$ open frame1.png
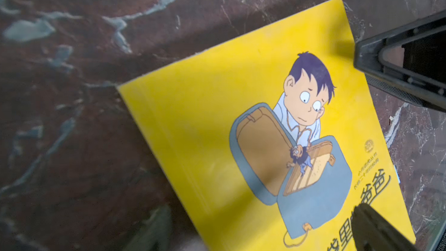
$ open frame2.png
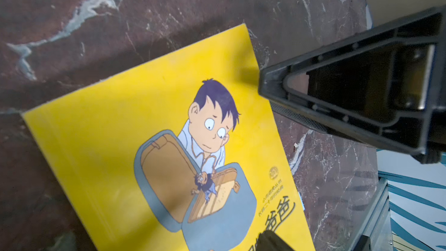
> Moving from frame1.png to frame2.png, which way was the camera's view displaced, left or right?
Right.
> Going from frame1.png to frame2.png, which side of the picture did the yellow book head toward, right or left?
Left.
